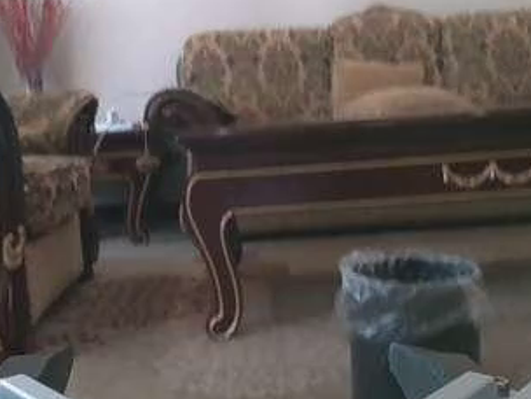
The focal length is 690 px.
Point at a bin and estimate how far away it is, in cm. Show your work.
Location: (409, 317)
Opposite edges: (348, 334), (481, 334)
Apparent span = 481 - 348 = 133 px
Actual span ≈ 20.9 cm
Distance = focal length · actual span / apparent span = 690 · 20.9 / 133 = 108.4 cm
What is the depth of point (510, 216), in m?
2.856
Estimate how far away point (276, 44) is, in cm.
344.2
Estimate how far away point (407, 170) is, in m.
1.636
